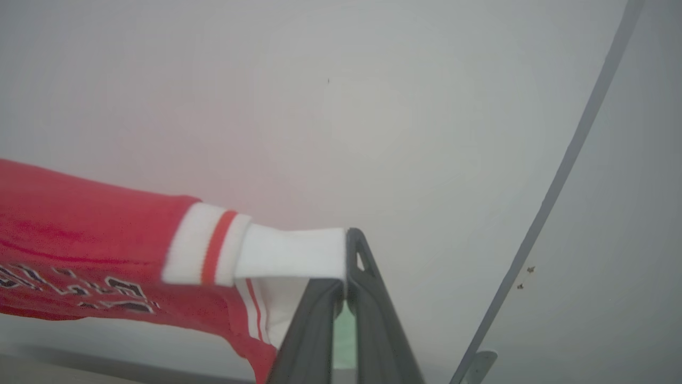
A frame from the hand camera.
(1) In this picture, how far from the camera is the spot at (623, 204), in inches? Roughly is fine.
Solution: about 13 inches
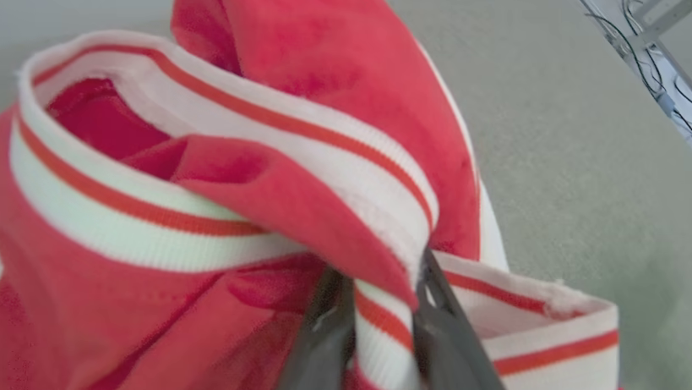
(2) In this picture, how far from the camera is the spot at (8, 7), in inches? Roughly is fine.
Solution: about 13 inches
